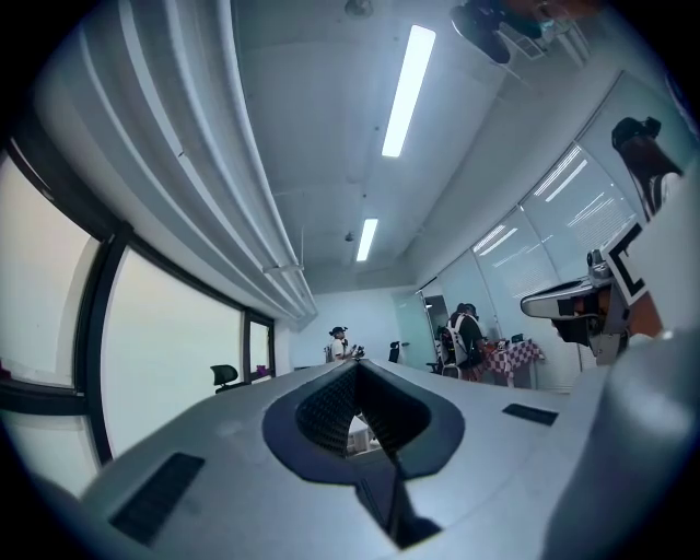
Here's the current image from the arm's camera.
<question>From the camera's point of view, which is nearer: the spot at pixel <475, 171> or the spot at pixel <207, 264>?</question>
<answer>the spot at pixel <207, 264></answer>
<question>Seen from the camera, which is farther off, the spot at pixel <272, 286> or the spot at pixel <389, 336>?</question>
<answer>the spot at pixel <389, 336></answer>
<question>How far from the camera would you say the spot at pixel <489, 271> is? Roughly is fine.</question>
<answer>2.1 m</answer>
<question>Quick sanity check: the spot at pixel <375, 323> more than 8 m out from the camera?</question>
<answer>no</answer>
